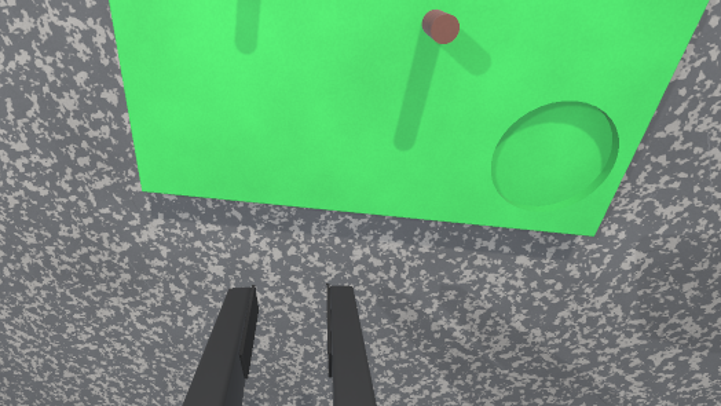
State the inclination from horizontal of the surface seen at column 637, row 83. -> 0°
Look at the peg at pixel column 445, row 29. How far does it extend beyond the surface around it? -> 0.7 inches
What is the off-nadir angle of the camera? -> 29°
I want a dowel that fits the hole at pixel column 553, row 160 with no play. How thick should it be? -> 1.7 inches
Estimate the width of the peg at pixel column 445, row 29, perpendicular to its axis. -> 0.3 inches
